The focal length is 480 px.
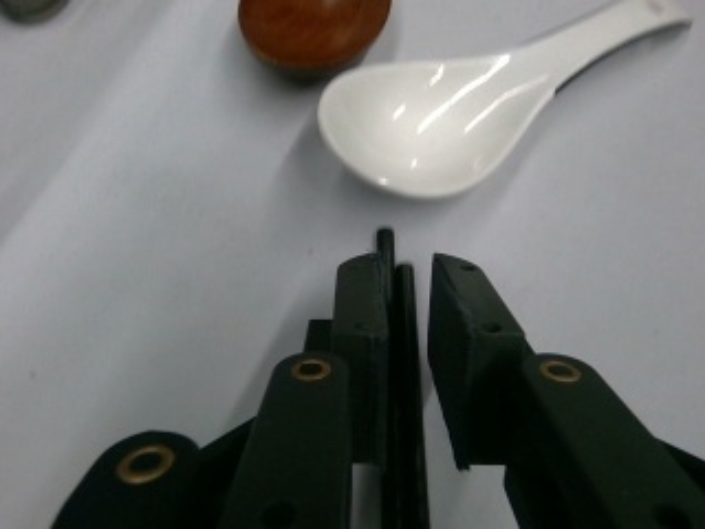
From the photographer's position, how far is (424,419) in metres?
0.093

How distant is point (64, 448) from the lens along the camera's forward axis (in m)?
0.107

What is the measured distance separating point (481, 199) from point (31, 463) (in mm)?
125

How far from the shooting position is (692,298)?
0.403ft

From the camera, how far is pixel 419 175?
0.367 ft

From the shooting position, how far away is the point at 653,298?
0.123 m

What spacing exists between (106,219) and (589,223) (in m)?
0.130

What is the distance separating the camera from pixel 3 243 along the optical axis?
123 millimetres

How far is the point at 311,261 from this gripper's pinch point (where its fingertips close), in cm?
2.7

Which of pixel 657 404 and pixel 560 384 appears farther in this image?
pixel 657 404

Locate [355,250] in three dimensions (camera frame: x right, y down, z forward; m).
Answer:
(0.001, -0.004, 0.126)

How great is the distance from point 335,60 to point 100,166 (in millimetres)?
71

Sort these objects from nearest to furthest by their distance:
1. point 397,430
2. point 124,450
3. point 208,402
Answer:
point 124,450
point 397,430
point 208,402

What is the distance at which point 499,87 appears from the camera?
0.427 feet

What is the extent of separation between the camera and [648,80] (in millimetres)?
148

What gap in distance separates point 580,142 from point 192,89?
0.115 m

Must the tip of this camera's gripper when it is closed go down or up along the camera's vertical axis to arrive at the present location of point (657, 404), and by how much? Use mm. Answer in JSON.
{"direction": "down", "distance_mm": 26}

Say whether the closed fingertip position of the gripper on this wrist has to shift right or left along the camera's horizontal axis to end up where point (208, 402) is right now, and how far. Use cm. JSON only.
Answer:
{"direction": "left", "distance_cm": 4.6}

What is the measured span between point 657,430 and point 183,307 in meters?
0.118

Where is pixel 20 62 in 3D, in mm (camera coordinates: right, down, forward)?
(-98, -60, 143)

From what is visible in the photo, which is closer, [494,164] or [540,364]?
[540,364]

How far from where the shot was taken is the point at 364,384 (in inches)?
2.80

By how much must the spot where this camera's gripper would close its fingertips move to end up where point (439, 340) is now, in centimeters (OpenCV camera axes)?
(0.4, 0.6, -2.7)

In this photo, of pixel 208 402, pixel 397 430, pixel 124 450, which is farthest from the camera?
pixel 208 402

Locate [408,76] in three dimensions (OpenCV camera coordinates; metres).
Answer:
(0.015, -0.051, 0.128)

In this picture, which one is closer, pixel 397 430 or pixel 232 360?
pixel 397 430

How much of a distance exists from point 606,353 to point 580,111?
74 millimetres
